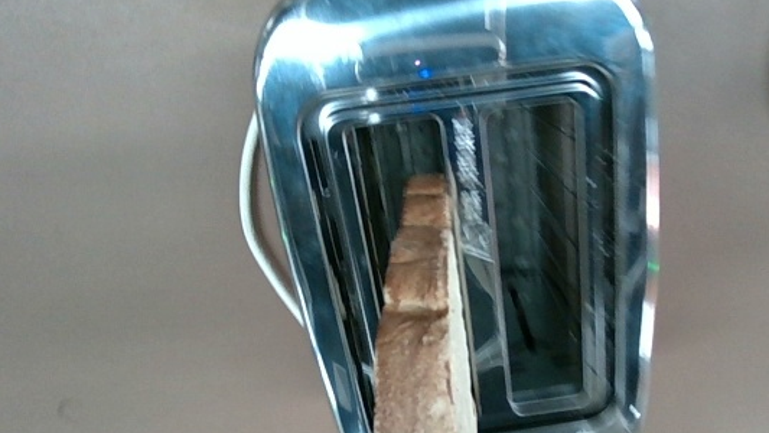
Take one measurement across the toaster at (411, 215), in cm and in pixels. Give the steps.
Physical size ≈ 15.1 cm
Opposite edges: (278, 221), (656, 206)
Apparent size = √((656 − 278)² + (221 − 206)²) = 378 px
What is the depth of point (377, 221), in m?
0.22
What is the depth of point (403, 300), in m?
0.15
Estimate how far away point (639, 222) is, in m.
0.23
